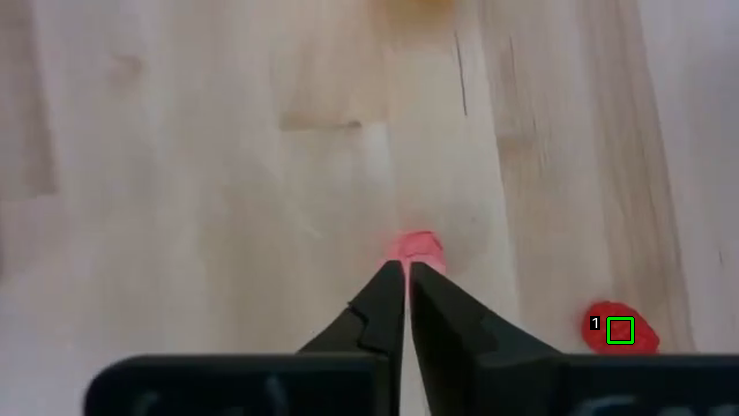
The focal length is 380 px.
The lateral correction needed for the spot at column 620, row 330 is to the right.
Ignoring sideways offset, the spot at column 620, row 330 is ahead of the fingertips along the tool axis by 3.8 cm.
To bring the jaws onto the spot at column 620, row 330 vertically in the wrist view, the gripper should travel 4.8 cm down.
